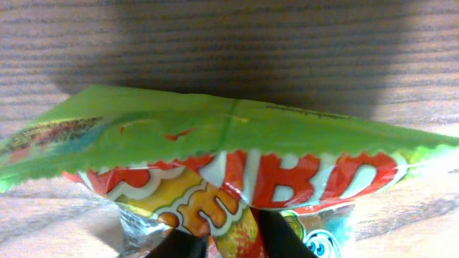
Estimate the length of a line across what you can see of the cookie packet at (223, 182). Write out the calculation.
Real size ~ 4.8 cm
Edges: (214, 242), (238, 99)
Size in the image = sqrt((238 - 214)**2 + (242 - 99)**2) = 145 px
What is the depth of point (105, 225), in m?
0.112
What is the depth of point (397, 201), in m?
0.108
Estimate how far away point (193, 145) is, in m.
0.066
